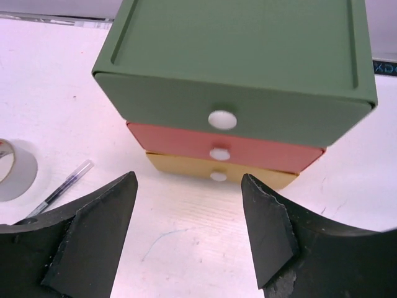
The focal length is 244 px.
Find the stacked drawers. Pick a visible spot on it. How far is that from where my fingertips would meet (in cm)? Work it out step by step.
Where the fingertips would meet: pixel (188, 179), depth ≈ 14.9 cm
Stacked drawers: pixel (235, 94), depth ≈ 16.1 cm
Ahead = object depth - fingertip depth = 16.1 - 14.9 = 1.2 cm
Right of the fingertips ≈ 3.1 cm
Down from the fingertips ≈ -5.5 cm
Total distance = √(ahead² + right² + down²) = √(1.2² + 3.1² + (-5.5)²) = 6.4 cm
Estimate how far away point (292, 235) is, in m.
0.073
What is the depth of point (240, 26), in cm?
17.5
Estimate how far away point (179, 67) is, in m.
0.162
